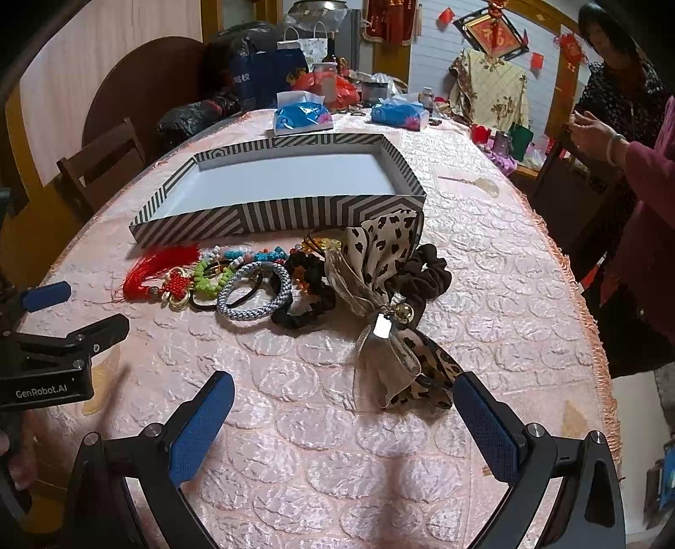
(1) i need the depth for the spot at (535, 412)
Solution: roughly 5.2 inches
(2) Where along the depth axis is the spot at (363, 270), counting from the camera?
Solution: roughly 6.5 inches
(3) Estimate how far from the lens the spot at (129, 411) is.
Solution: roughly 5.2 inches
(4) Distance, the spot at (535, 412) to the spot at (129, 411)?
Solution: roughly 11.6 inches
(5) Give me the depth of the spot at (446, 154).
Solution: roughly 16.7 inches
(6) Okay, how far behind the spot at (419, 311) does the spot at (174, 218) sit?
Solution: roughly 1.7 inches
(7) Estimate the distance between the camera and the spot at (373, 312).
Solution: roughly 6.4 inches
